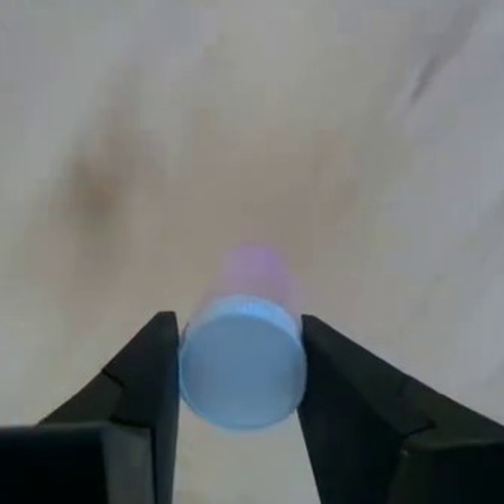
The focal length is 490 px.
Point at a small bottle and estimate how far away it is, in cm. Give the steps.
Pixel: (241, 351)
Opposite edges: (182, 337), (300, 337)
Size in the image = 300 − 182 = 118 px
Real size ≈ 2.1 cm
Depth = focal length × real size / size in the image = 490 × 2.1 / 118 = 8.7 cm
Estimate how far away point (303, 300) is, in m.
0.19
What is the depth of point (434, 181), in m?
0.18
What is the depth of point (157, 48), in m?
0.17
